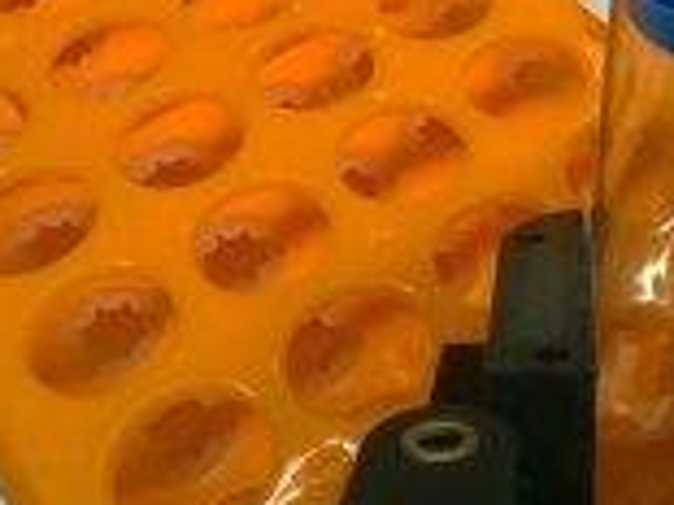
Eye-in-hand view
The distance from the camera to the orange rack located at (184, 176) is 14 cm.
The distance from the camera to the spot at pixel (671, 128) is 6 cm.
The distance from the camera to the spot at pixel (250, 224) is 13 cm.
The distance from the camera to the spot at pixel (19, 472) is 12 cm.
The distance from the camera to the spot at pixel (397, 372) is 12 cm.
